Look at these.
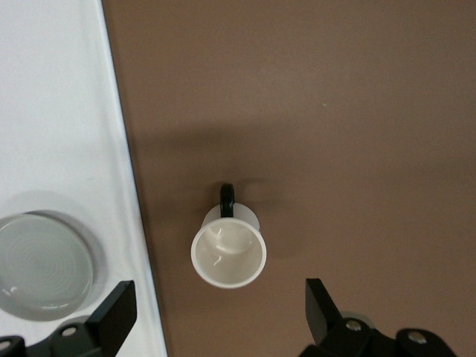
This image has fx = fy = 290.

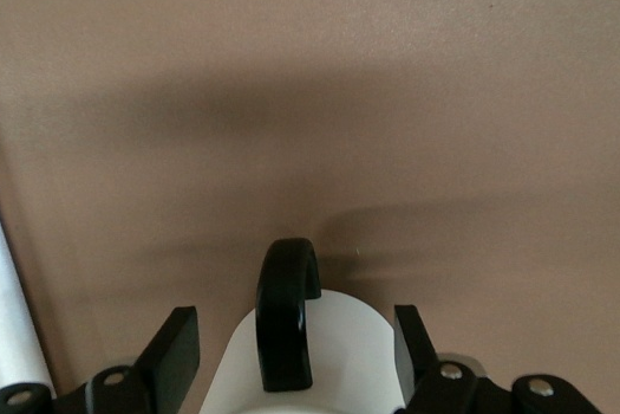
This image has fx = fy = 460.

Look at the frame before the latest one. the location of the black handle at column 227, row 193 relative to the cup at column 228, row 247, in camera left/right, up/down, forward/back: 0 millimetres to the left, 87 millimetres up and 46 millimetres back
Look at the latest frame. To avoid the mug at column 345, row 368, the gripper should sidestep left.
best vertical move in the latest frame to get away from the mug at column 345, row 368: up
